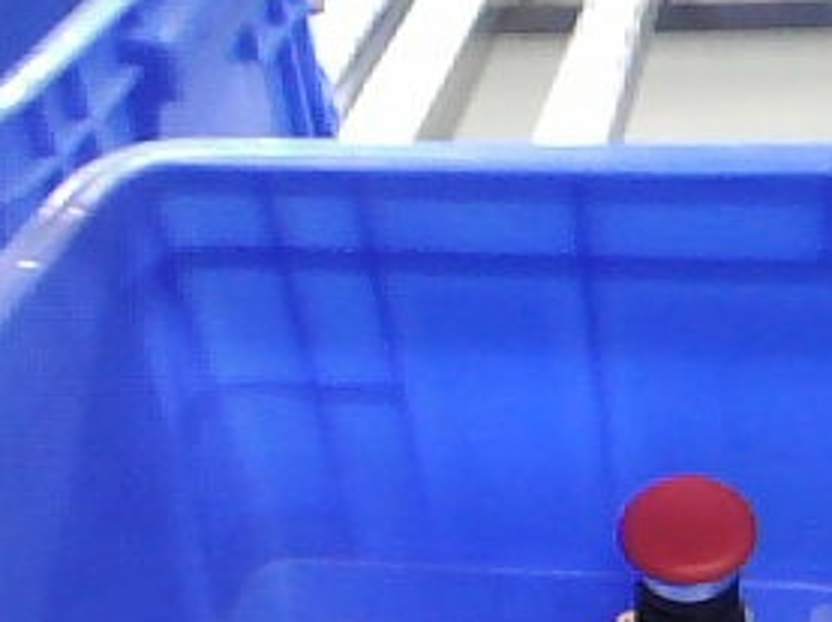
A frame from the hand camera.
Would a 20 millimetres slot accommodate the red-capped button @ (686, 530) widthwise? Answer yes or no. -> no
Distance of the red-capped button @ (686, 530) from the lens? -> approximately 391 millimetres
